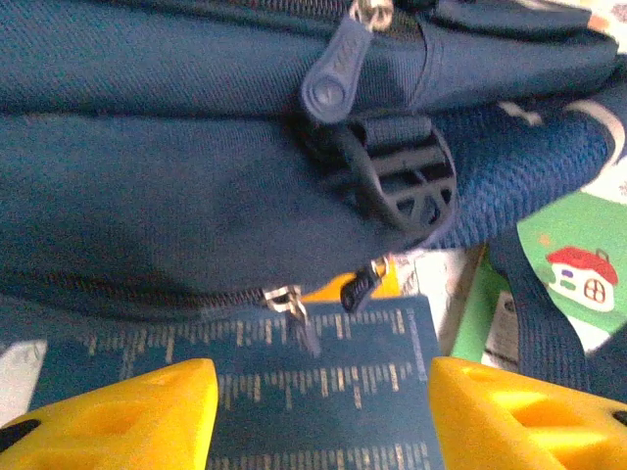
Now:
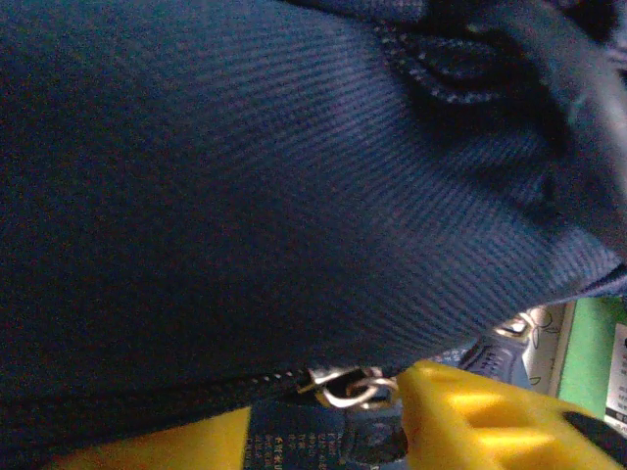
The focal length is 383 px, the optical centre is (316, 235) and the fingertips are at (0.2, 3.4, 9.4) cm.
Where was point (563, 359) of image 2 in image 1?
[463, 318]
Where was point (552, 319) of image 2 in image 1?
[461, 290]
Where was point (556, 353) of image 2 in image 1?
[461, 314]
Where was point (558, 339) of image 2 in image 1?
[464, 304]
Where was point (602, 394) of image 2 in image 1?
[484, 339]
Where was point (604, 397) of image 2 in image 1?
[485, 341]
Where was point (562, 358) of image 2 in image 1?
[463, 317]
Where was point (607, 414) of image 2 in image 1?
[486, 352]
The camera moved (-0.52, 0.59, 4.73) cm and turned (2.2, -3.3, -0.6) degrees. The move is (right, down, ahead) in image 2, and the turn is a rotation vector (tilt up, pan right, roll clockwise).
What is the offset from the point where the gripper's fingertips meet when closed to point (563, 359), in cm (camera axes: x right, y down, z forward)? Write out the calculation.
Same point in image 1: (463, 318)
Lens distortion: small
Corrected for the turn = (463, 318) rotated by (-2.2, 3.3, 0.6) degrees = (489, 337)
Parallax in x = 489 - 563 = -74 px
Pixels from centre = 489 - 316 = 173 px
Depth = (focal length * move right - pixels from centre * move ahead) / parallax = (383 * (-0.52) - 173 * 4.73) / (-74) = (-199.16 - 818.29) / (-74) = -1017.45 / (-74) = 13.7 cm
Right of the camera = (x - centre x) * depth / focal length = (563 - 316) * 13.7 / 383 = 8.8 cm
Down from the camera = (y - centre y) * depth / focal length = (359 - 235) * 13.7 / 383 = 4.4 cm
From the fingertips = (right, down, depth) - fingertips = (8.8, 4.4, 13.7) - (0.2, 3.4, 9.4) = (8.6, 1.0, 4.3) cm
Is that point where the fingertips would close? no
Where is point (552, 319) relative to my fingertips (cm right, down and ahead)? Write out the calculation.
Same point in image 1: (461, 290)
Lens distortion: small
Corrected for the turn = (461, 290) rotated by (-2.2, 3.3, 0.6) degrees = (487, 308)
Parallax in x = 487 - 552 = -65 px
Pixels from centre = 487 - 316 = 171 px
Depth = (focal length * move right - pixels from centre * move ahead) / parallax = (383 * (-0.52) - 171 * 4.73) / (-65) = (-199.16 - 808.83) / (-65) = -1007.99 / (-65) = 15.5 cm
Right of the camera = (x - centre x) * depth / focal length = (552 - 316) * 15.5 / 383 = 9.6 cm
Down from the camera = (y - centre y) * depth / focal length = (319 - 235) * 15.5 / 383 = 3.4 cm
From the fingertips = (right, down, depth) - fingertips = (9.6, 3.4, 15.5) - (0.2, 3.4, 9.4) = (9.4, 0.0, 6.1) cm
Is that point where the fingertips would close? no
